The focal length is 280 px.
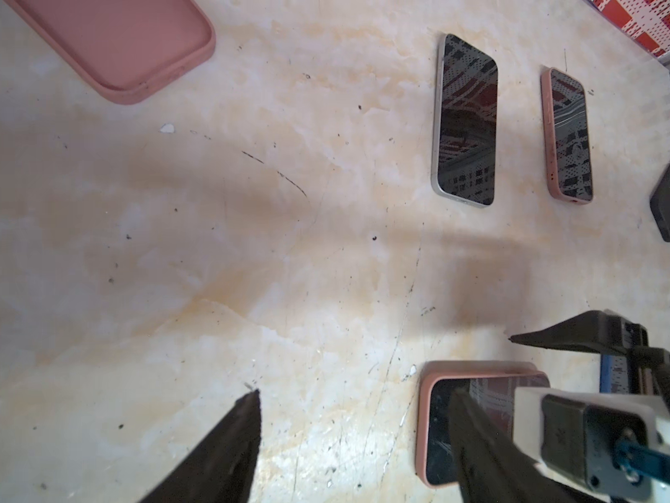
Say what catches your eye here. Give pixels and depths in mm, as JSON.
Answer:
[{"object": "empty pink case", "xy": [122, 43], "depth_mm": 164}]

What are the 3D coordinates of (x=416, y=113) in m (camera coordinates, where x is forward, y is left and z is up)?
(0.242, -0.072, 0.113)

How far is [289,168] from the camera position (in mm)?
195

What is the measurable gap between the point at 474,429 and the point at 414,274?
15.5 cm

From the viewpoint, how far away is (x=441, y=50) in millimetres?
253

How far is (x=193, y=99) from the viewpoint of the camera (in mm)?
177

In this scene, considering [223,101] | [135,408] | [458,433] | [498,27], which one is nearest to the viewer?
[458,433]

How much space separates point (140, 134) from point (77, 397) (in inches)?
5.04

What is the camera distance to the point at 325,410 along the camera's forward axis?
18.7cm

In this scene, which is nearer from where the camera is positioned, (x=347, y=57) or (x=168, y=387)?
(x=168, y=387)

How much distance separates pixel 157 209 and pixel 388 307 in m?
0.159

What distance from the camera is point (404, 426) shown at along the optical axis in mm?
207

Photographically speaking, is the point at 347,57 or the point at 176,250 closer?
the point at 176,250

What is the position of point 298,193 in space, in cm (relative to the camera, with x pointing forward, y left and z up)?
(19.6, 2.4, 3.7)

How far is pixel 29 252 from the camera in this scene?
144 mm

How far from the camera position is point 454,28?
273 millimetres

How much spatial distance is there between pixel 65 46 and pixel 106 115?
0.034m

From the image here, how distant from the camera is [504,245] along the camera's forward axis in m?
0.266
